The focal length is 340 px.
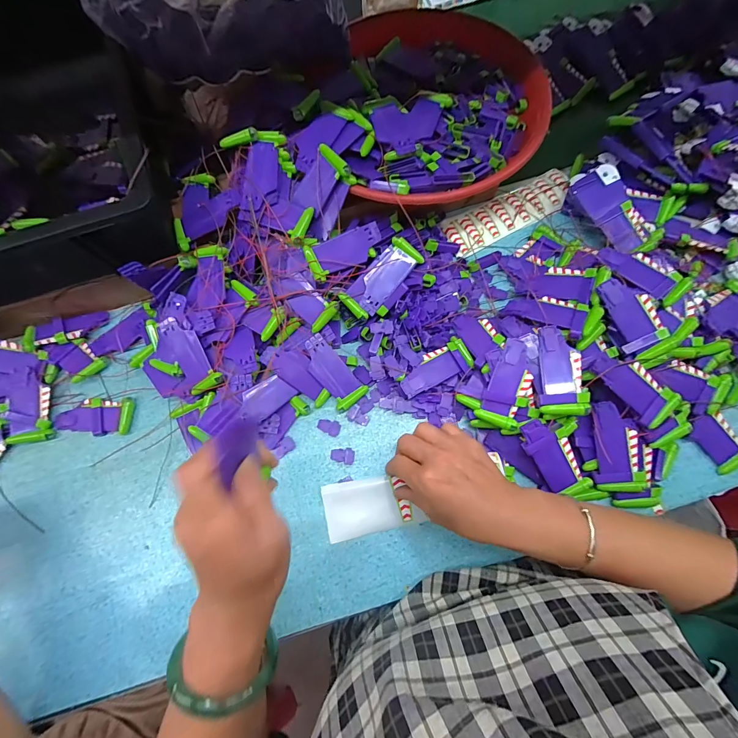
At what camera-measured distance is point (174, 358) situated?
1.279ft

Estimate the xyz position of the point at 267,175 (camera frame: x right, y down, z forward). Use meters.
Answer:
(-0.112, -0.211, 0.377)

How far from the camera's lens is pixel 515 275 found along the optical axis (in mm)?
432

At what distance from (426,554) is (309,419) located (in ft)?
0.628

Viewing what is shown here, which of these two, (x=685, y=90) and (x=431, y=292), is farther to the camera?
(x=685, y=90)

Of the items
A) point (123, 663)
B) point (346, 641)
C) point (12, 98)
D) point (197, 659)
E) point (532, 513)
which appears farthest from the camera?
point (12, 98)

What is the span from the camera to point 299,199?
1.269 ft

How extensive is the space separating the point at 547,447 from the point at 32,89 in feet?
2.631

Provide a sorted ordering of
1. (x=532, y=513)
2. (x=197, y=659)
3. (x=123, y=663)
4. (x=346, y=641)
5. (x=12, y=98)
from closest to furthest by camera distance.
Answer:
(x=197, y=659), (x=532, y=513), (x=123, y=663), (x=346, y=641), (x=12, y=98)

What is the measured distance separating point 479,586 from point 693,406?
0.296 metres

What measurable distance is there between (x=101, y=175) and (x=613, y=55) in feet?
2.443

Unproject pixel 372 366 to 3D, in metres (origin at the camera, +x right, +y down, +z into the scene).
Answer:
(0.005, -0.003, 0.400)

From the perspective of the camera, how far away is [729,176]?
0.407 meters

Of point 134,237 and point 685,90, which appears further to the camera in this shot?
point 685,90

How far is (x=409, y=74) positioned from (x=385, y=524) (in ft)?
1.821

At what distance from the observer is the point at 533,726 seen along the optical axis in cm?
16.0

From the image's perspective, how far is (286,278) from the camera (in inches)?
15.57

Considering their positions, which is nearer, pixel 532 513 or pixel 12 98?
pixel 532 513

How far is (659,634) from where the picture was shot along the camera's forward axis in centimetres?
20.6

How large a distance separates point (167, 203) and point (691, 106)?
25.40 inches

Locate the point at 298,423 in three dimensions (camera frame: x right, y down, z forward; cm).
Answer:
(-8.3, 6.4, 40.2)

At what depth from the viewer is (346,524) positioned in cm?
36.7

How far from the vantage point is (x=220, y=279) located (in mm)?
382
